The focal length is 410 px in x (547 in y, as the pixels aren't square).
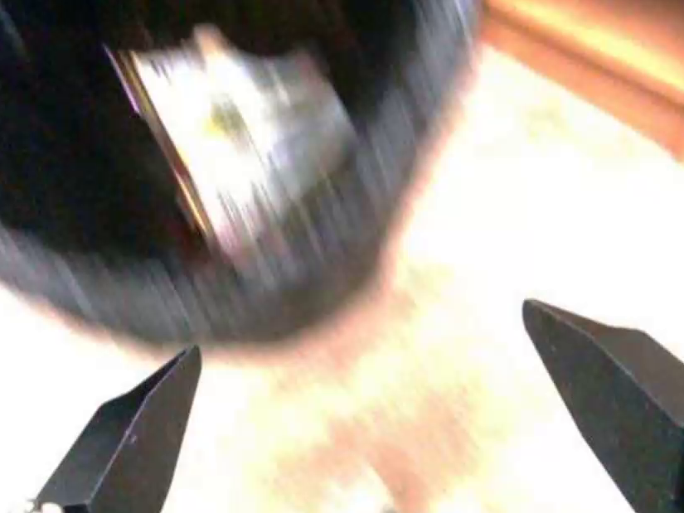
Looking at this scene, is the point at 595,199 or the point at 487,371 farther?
the point at 595,199

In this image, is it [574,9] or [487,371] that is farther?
[574,9]

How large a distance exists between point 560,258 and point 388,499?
0.941 feet

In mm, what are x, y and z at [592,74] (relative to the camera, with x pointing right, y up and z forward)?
(364, 199, 598)

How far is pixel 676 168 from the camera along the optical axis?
1.738 feet

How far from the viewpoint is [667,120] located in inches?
20.71

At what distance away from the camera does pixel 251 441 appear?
37.7cm

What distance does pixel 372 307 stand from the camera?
1.478 feet

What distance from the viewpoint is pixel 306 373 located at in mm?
412

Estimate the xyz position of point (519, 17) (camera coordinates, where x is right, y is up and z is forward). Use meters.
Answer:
(0.293, 0.297, 0.680)

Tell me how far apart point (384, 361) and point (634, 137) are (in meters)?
0.45

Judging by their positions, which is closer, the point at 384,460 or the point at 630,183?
the point at 384,460

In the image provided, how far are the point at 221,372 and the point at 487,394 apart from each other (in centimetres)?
26.4

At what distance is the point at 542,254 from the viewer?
1.543 feet

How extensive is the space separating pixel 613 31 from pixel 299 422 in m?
0.61

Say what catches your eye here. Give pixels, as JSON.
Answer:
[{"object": "blurred bin", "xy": [62, 138]}]

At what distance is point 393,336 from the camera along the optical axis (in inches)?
16.86

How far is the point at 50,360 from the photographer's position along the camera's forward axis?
1.466ft
